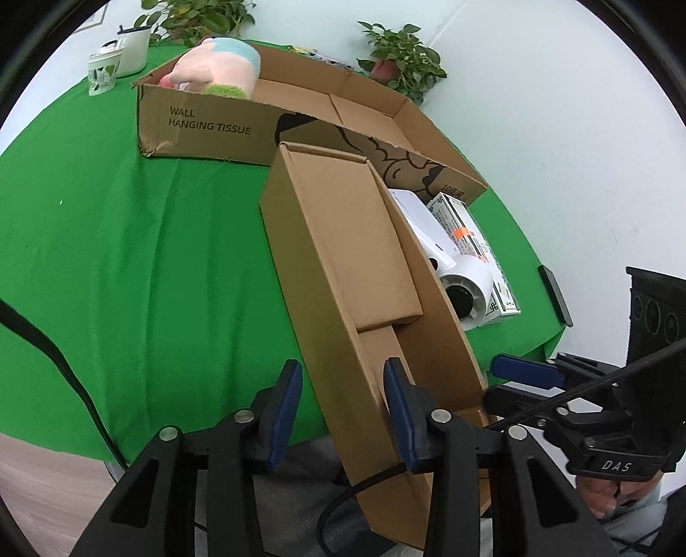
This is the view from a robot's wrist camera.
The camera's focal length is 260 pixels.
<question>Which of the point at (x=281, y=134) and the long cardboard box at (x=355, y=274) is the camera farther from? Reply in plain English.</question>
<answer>The point at (x=281, y=134) sits farther back.</answer>
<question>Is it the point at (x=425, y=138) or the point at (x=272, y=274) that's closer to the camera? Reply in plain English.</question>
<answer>That's the point at (x=272, y=274).</answer>
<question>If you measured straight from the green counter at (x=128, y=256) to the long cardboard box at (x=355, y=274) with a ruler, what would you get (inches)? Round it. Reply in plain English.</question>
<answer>Straight line: 6in.</answer>
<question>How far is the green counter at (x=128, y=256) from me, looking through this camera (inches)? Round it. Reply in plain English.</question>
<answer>5in from the camera.</answer>
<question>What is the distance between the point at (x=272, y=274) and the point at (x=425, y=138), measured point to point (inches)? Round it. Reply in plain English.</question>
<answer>Somewhere around 17in.</answer>
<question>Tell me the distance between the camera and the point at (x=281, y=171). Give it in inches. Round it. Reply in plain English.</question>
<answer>Estimated at 7in.</answer>
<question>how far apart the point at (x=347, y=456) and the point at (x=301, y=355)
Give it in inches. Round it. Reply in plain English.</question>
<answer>It comes to 3in.</answer>
